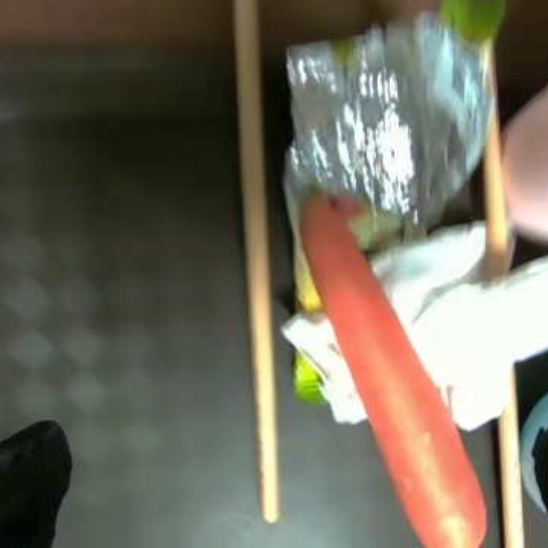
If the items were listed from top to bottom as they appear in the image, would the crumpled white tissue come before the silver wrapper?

No

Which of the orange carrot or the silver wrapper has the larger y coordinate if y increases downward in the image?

The orange carrot

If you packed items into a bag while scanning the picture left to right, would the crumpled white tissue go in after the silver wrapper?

Yes

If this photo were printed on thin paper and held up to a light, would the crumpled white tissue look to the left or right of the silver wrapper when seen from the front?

Right

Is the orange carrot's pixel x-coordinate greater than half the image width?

Yes

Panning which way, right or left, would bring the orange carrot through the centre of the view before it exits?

Right

